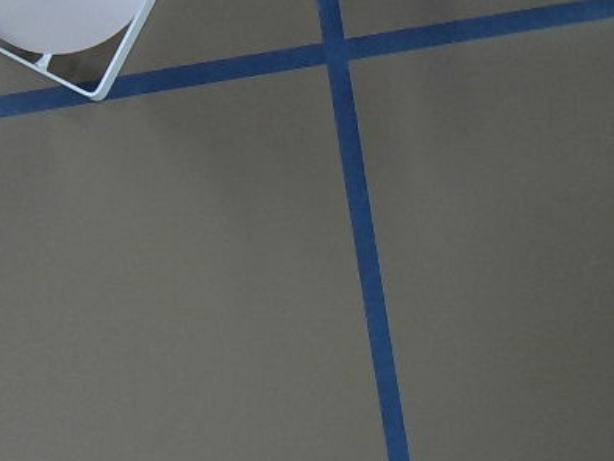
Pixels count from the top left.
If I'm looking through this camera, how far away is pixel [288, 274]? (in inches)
13.4 inches
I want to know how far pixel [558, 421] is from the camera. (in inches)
13.8 inches
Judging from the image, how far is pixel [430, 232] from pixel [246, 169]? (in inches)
3.6 inches
